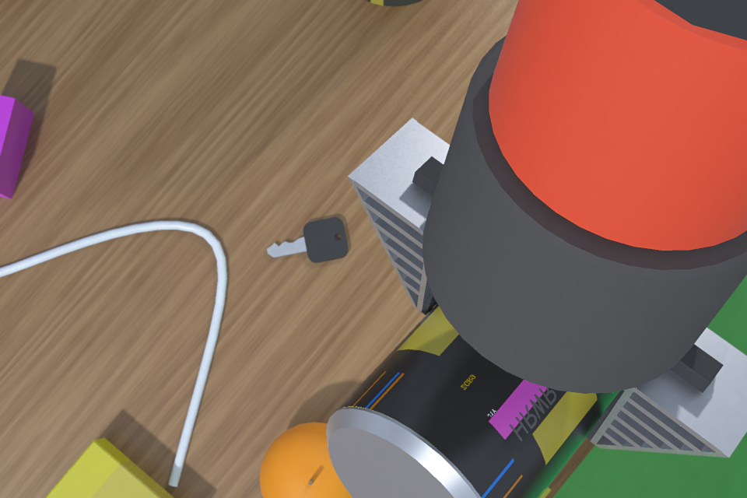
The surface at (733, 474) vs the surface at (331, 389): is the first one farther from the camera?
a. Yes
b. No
a. Yes

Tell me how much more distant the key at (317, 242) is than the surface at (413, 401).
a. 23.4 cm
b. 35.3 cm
b. 35.3 cm

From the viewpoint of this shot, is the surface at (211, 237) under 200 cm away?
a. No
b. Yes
b. Yes

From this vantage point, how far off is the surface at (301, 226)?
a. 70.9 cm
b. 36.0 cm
a. 70.9 cm

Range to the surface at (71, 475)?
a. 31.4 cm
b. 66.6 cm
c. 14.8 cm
b. 66.6 cm

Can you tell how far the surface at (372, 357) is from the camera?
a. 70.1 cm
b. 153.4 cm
a. 70.1 cm

